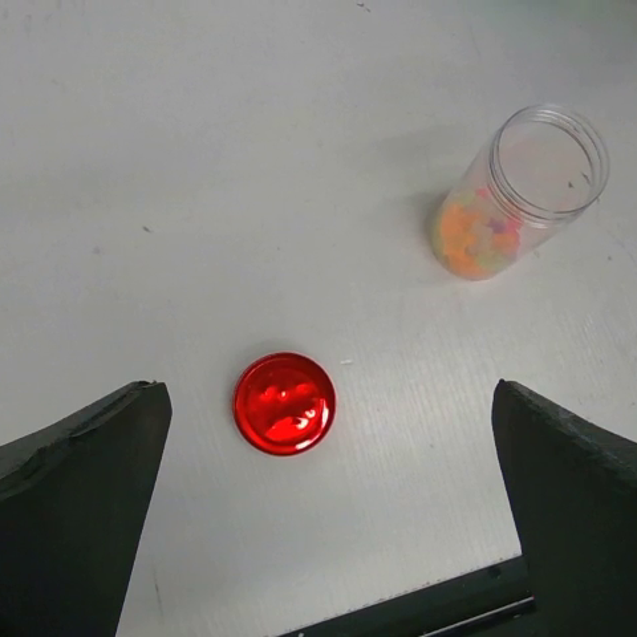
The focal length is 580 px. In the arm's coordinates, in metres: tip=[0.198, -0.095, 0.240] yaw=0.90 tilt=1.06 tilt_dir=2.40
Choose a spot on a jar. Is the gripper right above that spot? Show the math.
Jar: at (534, 179)
Where the gripper would land: (289, 414)
Error right in the image ≈ 0.120 m
Error up in the image ≈ 0.118 m
Image right, in the arm's axes = (cos(yaw), sin(yaw)) = (cos(0.90), sin(0.90)) = (0.622, 0.783)
Image up, in the arm's axes = (-sin(yaw), cos(yaw)) = (-0.783, 0.622)
Move = error right × image right + error up × image up = 0.120 × (0.622, 0.783) + 0.118 × (-0.783, 0.622) = (-0.018, 0.167) m
Target = tip + move = (0.198, -0.095) + (-0.018, 0.167) = (0.180, 0.072) m
Distance to move = √((-0.018)² + 0.167²) = 0.168 m
Lined up (within 0.02 m)? 0.168 ≥ 0.02, so no
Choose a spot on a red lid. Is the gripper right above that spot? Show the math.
Red lid: at (284, 404)
Where the gripper would land: (289, 414)
Error right in the image ≈ -0.003 m
Error up in the image ≈ 0.007 m
Image right, in the arm's axes = (cos(yaw), sin(yaw)) = (cos(0.90), sin(0.90)) = (0.622, 0.783)
Image up, in the arm's axes = (-sin(yaw), cos(yaw)) = (-0.783, 0.622)
Move = error right × image right + error up × image up = -0.003 × (0.622, 0.783) + 0.007 × (-0.783, 0.622) = (-0.007, 0.002) m
Target = tip + move = (0.198, -0.095) + (-0.007, 0.002) = (0.191, -0.093) m
Distance to move = √((-0.007)² + 0.002²) = 0.007 m
Lined up (within 0.02 m)? 0.007 < 0.02, so yes
